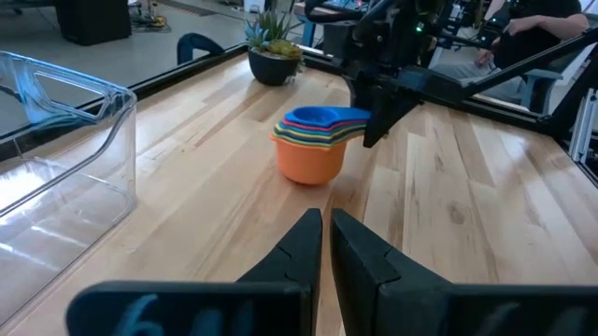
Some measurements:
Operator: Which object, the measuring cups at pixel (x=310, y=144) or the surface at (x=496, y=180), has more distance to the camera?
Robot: surface at (x=496, y=180)
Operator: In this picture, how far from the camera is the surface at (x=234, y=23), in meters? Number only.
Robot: 4.230
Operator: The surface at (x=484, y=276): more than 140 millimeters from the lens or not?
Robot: yes
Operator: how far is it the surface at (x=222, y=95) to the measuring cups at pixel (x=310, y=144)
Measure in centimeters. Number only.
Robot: 27.5
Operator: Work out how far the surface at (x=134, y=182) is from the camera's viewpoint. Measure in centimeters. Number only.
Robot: 30.9
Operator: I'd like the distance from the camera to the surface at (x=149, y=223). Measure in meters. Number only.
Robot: 0.277
